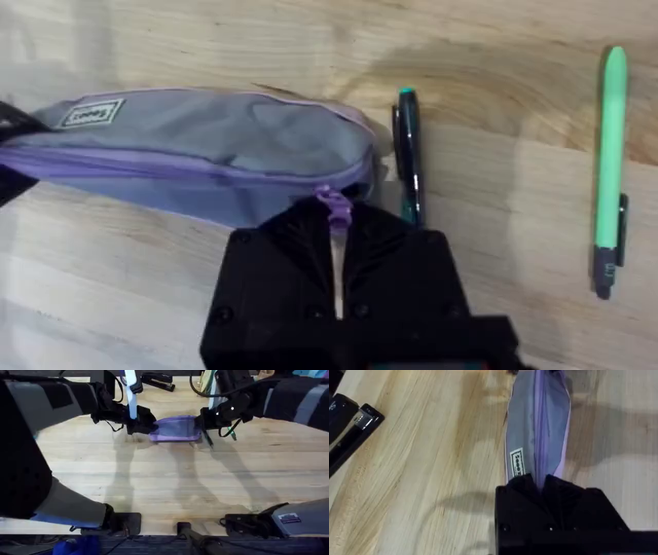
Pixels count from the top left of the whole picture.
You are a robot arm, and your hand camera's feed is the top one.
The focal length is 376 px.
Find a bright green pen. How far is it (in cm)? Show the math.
Position in the image: (612, 164)
Endpoints: (607, 299), (614, 47)
Size in the image = sqrt((614 - 607)^2 + (299 - 47)^2) = 252 px
Physical size ≈ 14.8 cm
Depth = focal length * physical size / size in the image = 376 * 14.8 / 252 = 22.1 cm
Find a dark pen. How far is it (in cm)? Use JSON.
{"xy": [408, 154], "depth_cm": 23.5}
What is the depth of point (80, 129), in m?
0.203
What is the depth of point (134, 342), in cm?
31.5
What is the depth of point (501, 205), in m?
0.237
